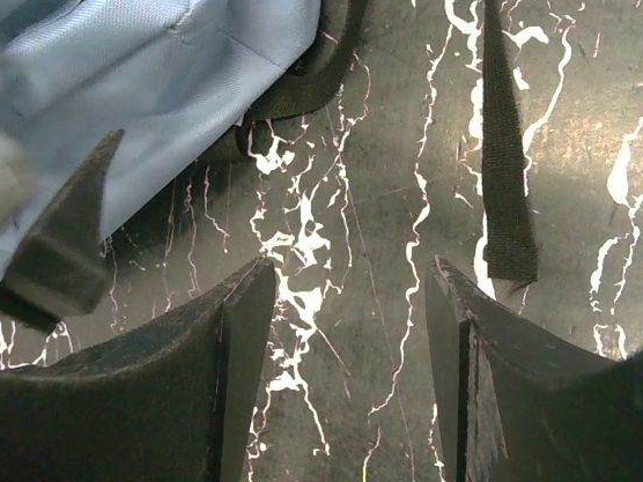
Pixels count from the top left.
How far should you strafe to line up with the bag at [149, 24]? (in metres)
Left: 0.076 metres.
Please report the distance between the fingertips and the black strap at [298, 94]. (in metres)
0.148 metres.
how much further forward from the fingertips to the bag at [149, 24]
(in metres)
0.094 metres.
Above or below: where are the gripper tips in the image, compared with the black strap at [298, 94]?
Below.
